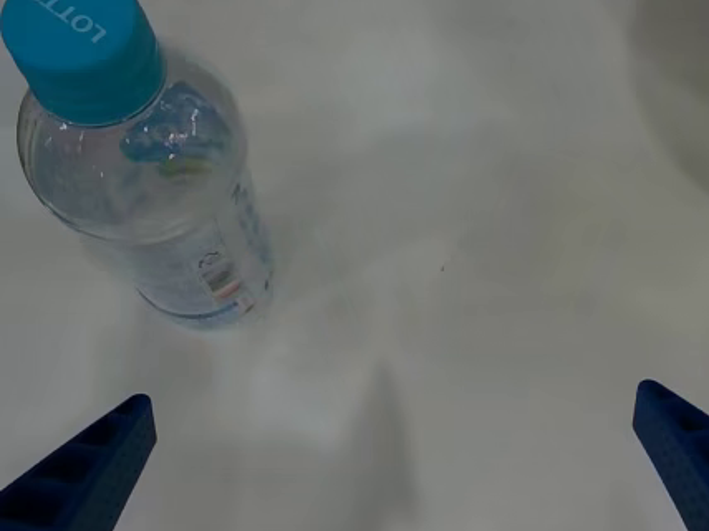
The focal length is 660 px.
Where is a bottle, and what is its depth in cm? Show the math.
Pixel: (153, 164)
Edge pixels: (62, 219), (210, 75)
Apparent size = sqrt((210 - 62)^2 + (219 - 75)^2) = 206 px
Physical size ≈ 5.9 cm
Depth = focal length * physical size / apparent size = 660 * 5.9 / 206 = 18.9 cm
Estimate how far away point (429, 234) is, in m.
0.354
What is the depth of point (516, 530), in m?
0.305
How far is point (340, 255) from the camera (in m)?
0.343
